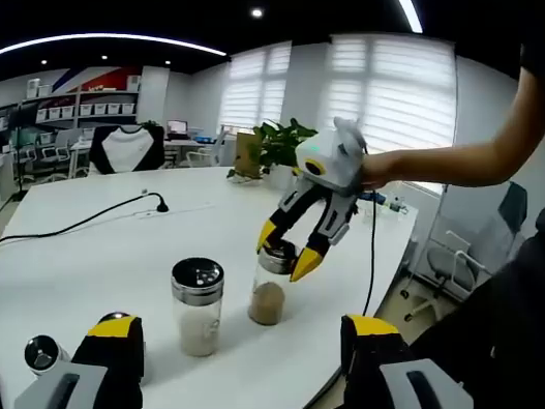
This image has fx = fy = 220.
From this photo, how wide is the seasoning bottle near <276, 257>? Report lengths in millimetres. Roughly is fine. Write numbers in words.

Forty-seven millimetres.

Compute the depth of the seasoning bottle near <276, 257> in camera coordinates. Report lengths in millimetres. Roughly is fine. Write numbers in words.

Two hundred sixty-six millimetres.

